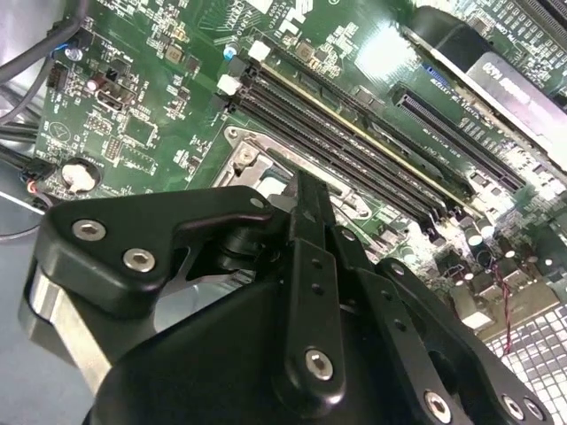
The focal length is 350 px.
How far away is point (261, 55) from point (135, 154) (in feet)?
0.341

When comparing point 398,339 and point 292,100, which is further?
point 292,100

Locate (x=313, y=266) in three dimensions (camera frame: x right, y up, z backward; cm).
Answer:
(0.8, -1.4, -9.2)

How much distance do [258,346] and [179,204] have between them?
44 mm

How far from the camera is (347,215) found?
221 millimetres

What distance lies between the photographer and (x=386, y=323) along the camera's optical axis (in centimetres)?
8.1

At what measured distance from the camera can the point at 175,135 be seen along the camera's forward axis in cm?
20.1

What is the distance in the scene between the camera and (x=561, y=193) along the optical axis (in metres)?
0.205

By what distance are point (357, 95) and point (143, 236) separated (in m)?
0.139

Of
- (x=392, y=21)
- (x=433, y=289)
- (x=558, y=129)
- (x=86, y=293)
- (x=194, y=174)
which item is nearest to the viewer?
(x=86, y=293)

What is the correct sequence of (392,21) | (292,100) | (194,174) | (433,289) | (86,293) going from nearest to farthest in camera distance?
(86,293), (392,21), (292,100), (194,174), (433,289)

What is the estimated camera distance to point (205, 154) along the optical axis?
0.678ft

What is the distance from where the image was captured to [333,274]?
3.59 inches

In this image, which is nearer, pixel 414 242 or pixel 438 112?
pixel 438 112

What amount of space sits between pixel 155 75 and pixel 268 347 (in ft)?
0.525

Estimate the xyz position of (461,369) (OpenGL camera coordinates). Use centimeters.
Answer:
(4.6, -4.1, -8.9)

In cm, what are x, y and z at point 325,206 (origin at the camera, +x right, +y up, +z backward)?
(1.7, 0.2, -13.9)

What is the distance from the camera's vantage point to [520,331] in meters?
0.226

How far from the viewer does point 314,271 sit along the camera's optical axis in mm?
88

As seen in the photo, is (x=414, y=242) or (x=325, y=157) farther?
(x=414, y=242)

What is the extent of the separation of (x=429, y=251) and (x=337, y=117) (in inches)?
4.75

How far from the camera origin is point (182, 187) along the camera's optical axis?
222 mm

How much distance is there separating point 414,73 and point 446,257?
13.1 centimetres
